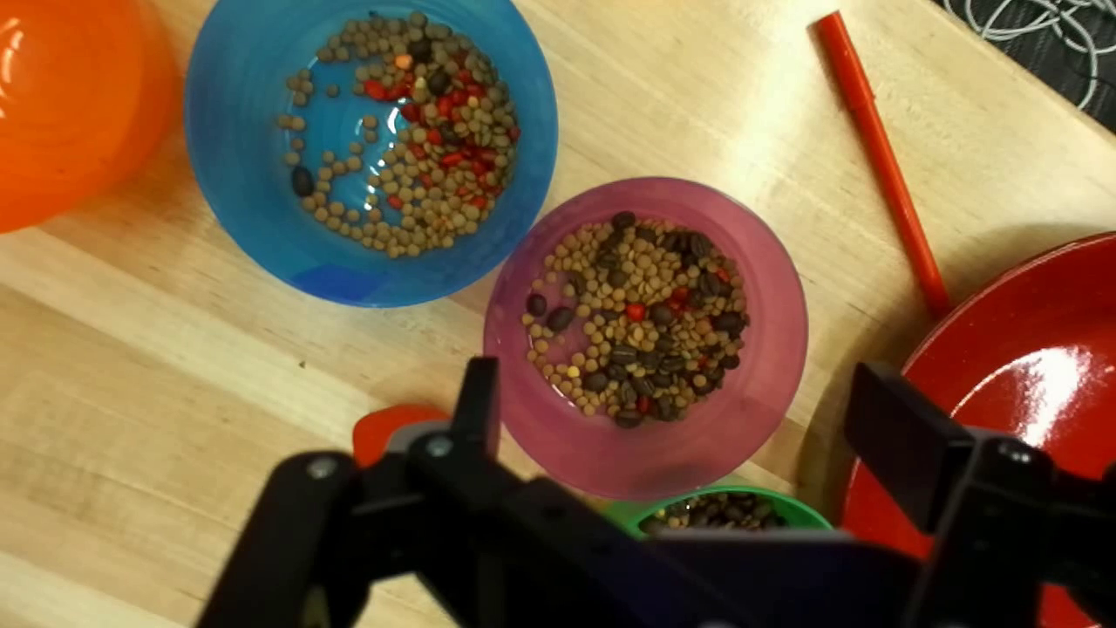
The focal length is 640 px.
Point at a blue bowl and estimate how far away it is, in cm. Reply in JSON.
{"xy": [261, 37], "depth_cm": 22.7}
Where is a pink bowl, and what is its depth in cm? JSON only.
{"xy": [652, 460], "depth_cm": 26.0}
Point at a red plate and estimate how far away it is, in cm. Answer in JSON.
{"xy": [1013, 365], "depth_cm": 29.3}
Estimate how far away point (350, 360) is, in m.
0.267
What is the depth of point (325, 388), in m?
0.268
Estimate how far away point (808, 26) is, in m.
0.263
